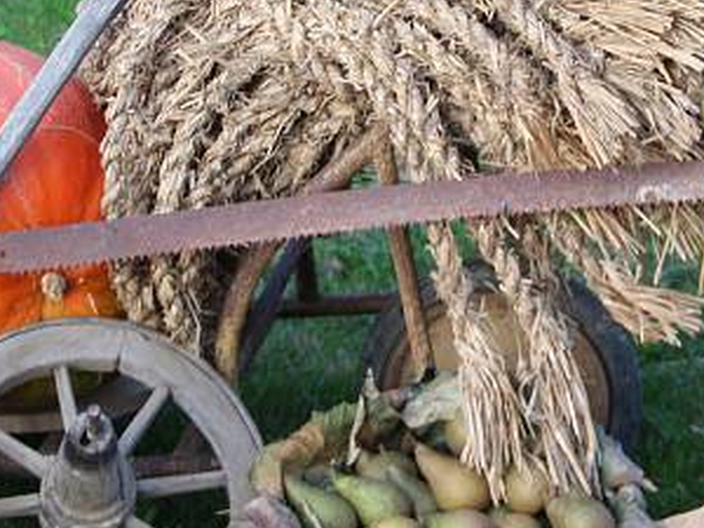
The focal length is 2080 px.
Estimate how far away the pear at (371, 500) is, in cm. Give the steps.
Edge pixels: (332, 479), (410, 515)
Actual size ≈ 14.6 cm
Size in the image = √((410 - 332)² + (515 - 479)²) = 86 px
Depth = focal length × actual size / size in the image = 2080 × 14.6 / 86 = 353.1 cm
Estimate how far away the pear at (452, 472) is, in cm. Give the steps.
Edge pixels: (420, 443), (457, 510)
Actual size ≈ 13.3 cm
Size in the image = √((457 - 420)² + (510 - 443)²) = 77 px
Depth = focal length × actual size / size in the image = 2080 × 13.3 / 77 = 359.3 cm
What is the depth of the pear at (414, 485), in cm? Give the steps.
Edge pixels: (388, 452), (426, 518)
Actual size ≈ 13.3 cm
Size in the image = √((426 - 388)² + (518 - 452)²) = 76 px
Depth = focal length × actual size / size in the image = 2080 × 13.3 / 76 = 364.0 cm
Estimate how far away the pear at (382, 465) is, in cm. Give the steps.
Edge pixels: (356, 460), (416, 472)
Actual size ≈ 10.6 cm
Size in the image = √((416 - 356)² + (472 - 460)²) = 61 px
Depth = focal length × actual size / size in the image = 2080 × 10.6 / 61 = 361.4 cm
